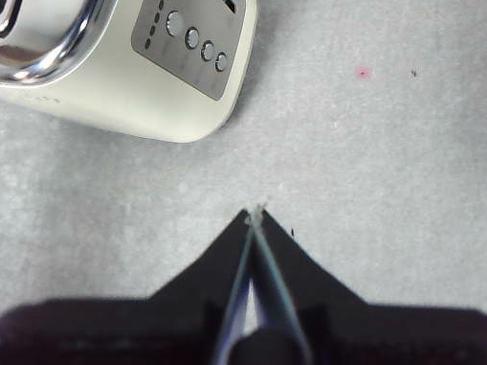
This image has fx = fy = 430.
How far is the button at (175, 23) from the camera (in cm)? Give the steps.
True size ≈ 1.4 cm
Endpoints: (175, 11), (175, 35)
Size in pixels = 35 − 11 = 24 px
Distance from the camera = focal length × true size ÷ size in pixels = 430 × 1.4 ÷ 24 = 25.1 cm
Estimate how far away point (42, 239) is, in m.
0.415
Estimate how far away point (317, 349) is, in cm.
6.3
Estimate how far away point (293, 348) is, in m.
0.077
